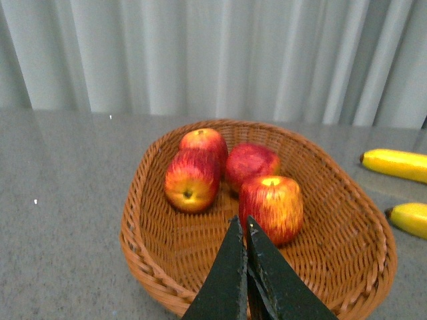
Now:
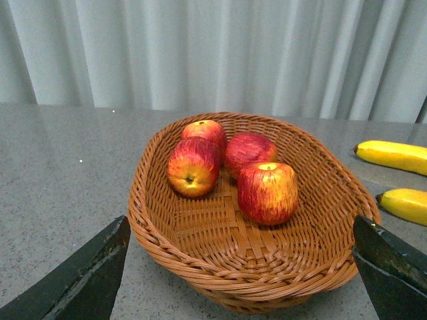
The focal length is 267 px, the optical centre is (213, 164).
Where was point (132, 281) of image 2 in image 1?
[125, 308]
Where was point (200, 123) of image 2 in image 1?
[199, 131]
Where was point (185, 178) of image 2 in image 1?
[183, 192]
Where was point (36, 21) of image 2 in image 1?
[30, 23]
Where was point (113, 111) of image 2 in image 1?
[110, 116]
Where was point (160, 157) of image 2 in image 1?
[157, 168]
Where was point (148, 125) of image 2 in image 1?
[146, 131]
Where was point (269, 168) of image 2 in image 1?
[272, 183]
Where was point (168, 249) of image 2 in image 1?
[163, 279]
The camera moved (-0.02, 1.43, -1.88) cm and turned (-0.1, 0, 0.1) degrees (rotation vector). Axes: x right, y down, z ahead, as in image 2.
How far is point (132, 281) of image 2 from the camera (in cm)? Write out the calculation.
In image 1: (125, 308)
Lens distortion: small
Corrected for the turn = (125, 308) rotated by (0.1, 0, -0.1) degrees = (125, 308)
Disparity in y = 308 - 281 = 27 px
Pixels from centre = 308 - 164 = 144 px
Depth = (focal length * move down - pixels from centre * move ahead) / disparity = (267 * 1.43 - 144 * (-1.88)) / 27 = (381.81 - (-270.72)) / 27 = 652.53 / 27 = 24.2 cm
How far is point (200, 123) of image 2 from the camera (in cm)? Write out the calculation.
In image 1: (199, 131)
Lens distortion: small
Corrected for the turn = (199, 131) rotated by (0.1, 0, -0.1) degrees = (199, 131)
Disparity in y = 131 - 123 = 8 px, too small to triangulate
Estimated depth: about 38.1 cm
